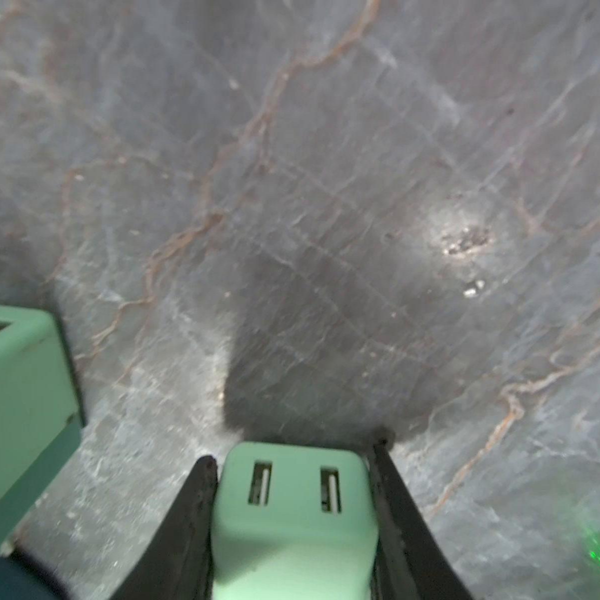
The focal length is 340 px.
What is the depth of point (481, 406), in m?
0.093
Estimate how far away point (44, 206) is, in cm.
8.4
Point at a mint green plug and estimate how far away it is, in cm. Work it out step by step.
Position in the image: (294, 525)
Endpoints: (211, 519), (379, 533)
Span in the image = √((379 - 211)² + (533 - 519)²) = 169 px
True span ≈ 3.8 cm
Distance = focal length × true span / span in the image = 340 × 3.8 / 169 = 7.6 cm
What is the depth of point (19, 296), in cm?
9.6
